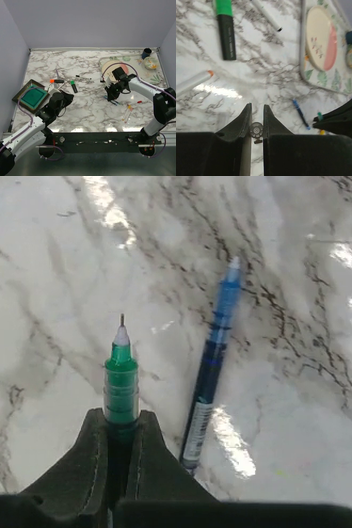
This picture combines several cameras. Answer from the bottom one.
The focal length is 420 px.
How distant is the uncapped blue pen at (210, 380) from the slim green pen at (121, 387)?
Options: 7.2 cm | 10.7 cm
7.2 cm
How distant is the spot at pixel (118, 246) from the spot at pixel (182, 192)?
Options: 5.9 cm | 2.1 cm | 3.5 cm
3.5 cm
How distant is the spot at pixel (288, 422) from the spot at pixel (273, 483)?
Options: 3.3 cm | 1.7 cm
3.3 cm
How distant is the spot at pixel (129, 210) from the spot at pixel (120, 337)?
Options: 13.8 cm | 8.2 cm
8.2 cm
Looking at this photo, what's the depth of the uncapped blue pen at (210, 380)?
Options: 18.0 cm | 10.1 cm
18.0 cm
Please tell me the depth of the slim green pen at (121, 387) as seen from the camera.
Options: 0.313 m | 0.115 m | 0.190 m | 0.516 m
0.115 m
